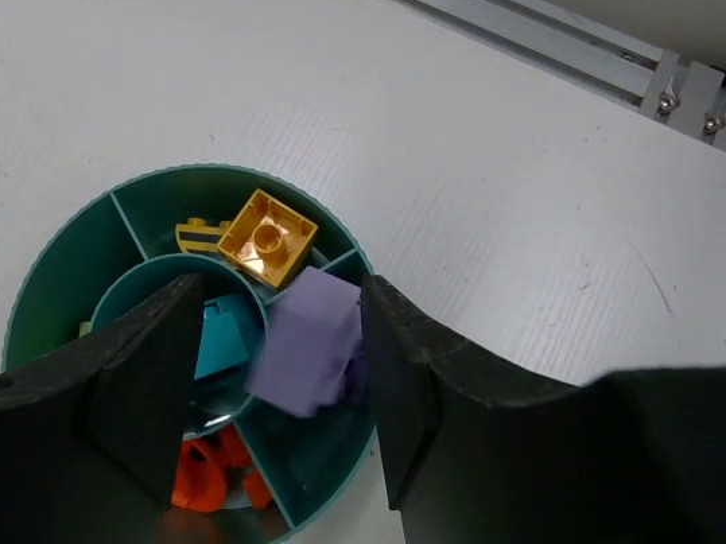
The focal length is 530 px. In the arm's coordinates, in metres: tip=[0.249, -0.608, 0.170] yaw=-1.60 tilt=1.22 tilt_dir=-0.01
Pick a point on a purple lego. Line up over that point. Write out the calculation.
Purple lego: at (314, 327)
Spot straight below the gripper: (286, 310)
Error right in the picture ≈ 0.010 m
Error up in the picture ≈ -0.007 m
Picture right, in the arm's axes = (cos(yaw), sin(yaw)) = (cos(-1.60), sin(-1.60)) = (-0.029, -1.000)
Picture up, in the arm's axes = (-sin(yaw), cos(yaw)) = (1.000, -0.029)
Move = error right × picture right + error up × picture up = 0.010 × (-0.029, -1.000) + (-0.007) × (1.000, -0.029) = (-0.007, -0.010) m
Target = tip + move = (0.249, -0.608) + (-0.007, -0.010) = (0.242, -0.618) m
Distance to move = √((-0.007)² + (-0.010)²) = 0.012 m
Lined up already (within 0.02 m)? 0.012 < 0.02, so yes
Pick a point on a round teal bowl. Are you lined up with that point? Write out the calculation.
Round teal bowl: at (113, 253)
Spot straight below the gripper: (286, 310)
Error right in the picture ≈ -0.085 m
Error up in the picture ≈ 0.036 m
Picture right, in the arm's axes = (cos(yaw), sin(yaw)) = (cos(-1.60), sin(-1.60)) = (-0.029, -1.000)
Picture up, in the arm's axes = (-sin(yaw), cos(yaw)) = (1.000, -0.029)
Move = error right × picture right + error up × picture up = -0.085 × (-0.029, -1.000) + 0.036 × (1.000, -0.029) = (0.038, 0.084) m
Target = tip + move = (0.249, -0.608) + (0.038, 0.084) = (0.287, -0.524) m
Distance to move = √(0.038² + 0.084²) = 0.092 m
Lined up (within 0.02 m)? 0.092 ≥ 0.02, so no
